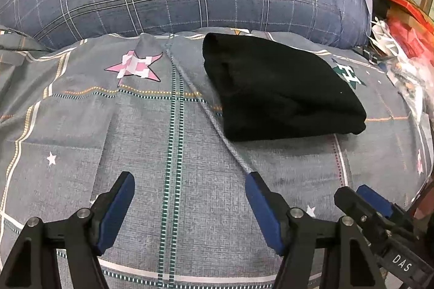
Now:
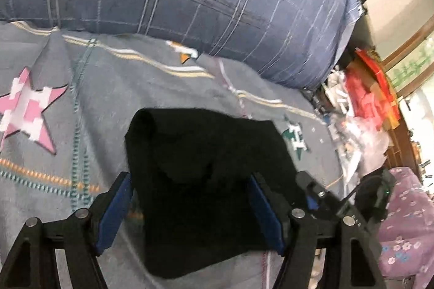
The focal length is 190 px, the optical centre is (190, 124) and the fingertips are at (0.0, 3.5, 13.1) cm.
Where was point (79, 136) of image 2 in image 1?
[175, 72]
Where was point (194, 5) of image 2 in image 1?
out of view
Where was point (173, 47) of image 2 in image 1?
[229, 29]
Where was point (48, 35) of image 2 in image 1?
[138, 37]
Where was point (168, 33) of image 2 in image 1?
[223, 22]
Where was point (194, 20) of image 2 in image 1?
[236, 7]
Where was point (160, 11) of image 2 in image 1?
[211, 8]
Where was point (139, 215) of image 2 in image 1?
[219, 108]
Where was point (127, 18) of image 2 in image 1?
[190, 18]
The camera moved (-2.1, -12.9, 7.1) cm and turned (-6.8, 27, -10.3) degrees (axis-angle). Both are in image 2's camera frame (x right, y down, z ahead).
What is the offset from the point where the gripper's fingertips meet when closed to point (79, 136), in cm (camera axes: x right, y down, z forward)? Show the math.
Same point in image 1: (175, 72)
Lens distortion: noticeable, but triangulation still works here
Without the rotation = (175, 72) rotated by (6.8, -27, 10.3) degrees = (86, 25)
Parallax in y = 25 - 136 = -111 px
Pixels from centre = 25 - 124 = -99 px
Depth = (focal length * move down - pixels from centre * move ahead) / parallax = (190 * (-12.9) - (-99) * 7.1) / (-111) = (-2451 - (-702.9)) / (-111) = -1748.1 / (-111) = 15.7 cm
Right of the camera ≈ -10.3 cm
Down from the camera ≈ 1.2 cm
Offset = (right, down, depth) - fingertips = (-10.3, 1.2, 15.7) - (0.0, 3.5, 13.1) = (-10.3, -2.3, 2.6) cm
Between the fingers? no
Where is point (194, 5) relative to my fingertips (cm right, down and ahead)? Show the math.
Same point in image 1: out of view, so can't triangulate
Depth by eye ≈ 26.5 cm
Right of the camera ≈ 0.6 cm
Down from the camera ≈ -19.3 cm
Offset = (right, down, depth) - fingertips = (0.6, -19.3, 26.5) - (0.0, 3.5, 13.1) = (0.6, -22.8, 13.4) cm
Between the fingers? no
